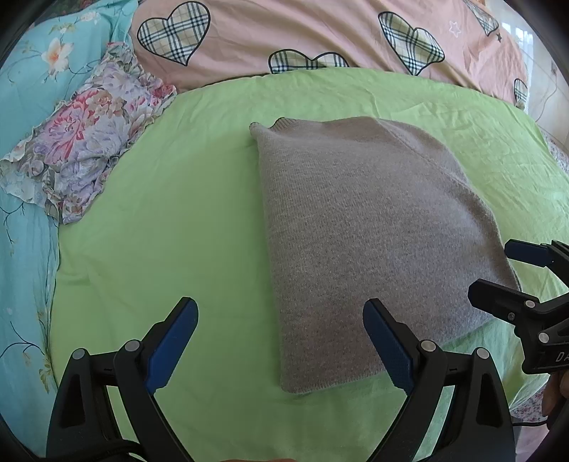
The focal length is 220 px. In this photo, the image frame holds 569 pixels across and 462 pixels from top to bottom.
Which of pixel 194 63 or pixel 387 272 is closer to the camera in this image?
pixel 387 272

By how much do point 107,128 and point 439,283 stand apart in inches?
22.86

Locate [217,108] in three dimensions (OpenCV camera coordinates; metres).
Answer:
(-0.126, -0.259, 0.371)

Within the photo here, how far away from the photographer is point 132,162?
13.33 inches

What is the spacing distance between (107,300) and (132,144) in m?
0.374

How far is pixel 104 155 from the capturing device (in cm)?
31.3

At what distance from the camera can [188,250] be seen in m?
0.211

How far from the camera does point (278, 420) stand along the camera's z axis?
12.0 centimetres

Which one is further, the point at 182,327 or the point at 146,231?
the point at 146,231

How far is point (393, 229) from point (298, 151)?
0.369 feet

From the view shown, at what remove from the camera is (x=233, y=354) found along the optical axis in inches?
5.92

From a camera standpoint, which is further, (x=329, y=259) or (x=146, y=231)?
(x=146, y=231)

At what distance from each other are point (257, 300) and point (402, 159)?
19.6 centimetres

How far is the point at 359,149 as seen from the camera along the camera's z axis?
0.662ft

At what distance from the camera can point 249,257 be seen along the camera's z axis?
0.198 m

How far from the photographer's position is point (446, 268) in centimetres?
13.6

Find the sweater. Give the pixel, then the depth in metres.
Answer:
[373,227], 0.152 metres

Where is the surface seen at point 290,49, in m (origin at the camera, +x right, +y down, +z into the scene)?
(0.023, -0.443, 0.373)
